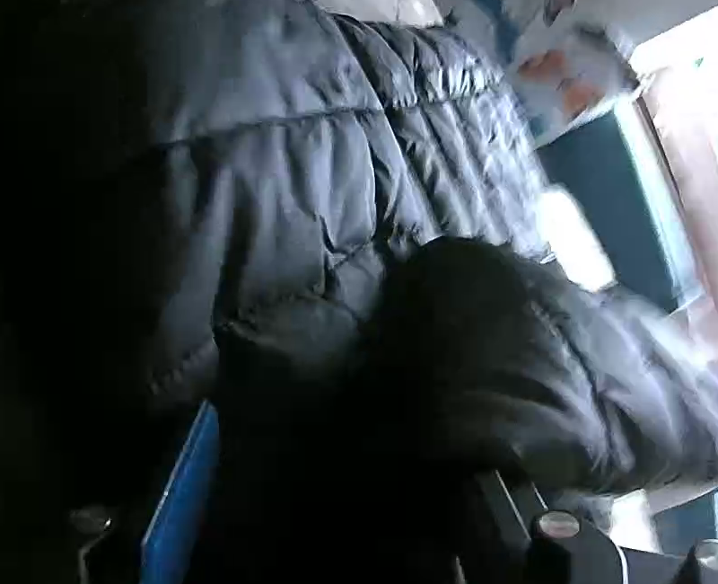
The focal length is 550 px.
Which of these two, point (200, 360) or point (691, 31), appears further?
point (691, 31)

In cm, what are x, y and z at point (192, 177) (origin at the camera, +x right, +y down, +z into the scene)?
(-4.2, -2.9, 13.2)

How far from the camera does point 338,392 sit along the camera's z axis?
0.139 metres

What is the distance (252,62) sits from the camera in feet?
0.517

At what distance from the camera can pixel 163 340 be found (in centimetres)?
12.5

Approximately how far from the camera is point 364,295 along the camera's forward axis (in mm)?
169

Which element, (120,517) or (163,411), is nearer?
(120,517)

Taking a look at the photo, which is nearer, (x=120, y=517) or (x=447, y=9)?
(x=120, y=517)

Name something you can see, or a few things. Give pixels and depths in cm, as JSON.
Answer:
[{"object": "jacket", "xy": [231, 115], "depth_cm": 14.6}]

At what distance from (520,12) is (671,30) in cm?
54.0

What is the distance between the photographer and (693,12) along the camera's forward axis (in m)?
1.363

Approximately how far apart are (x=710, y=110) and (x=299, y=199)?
2.538 m

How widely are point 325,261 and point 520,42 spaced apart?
5.042 feet

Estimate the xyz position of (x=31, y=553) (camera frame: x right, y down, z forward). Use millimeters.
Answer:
(-48, 40, 64)

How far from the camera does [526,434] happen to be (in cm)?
10.9

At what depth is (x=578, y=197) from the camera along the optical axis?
1.586m

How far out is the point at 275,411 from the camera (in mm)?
133

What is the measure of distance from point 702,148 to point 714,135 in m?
0.122
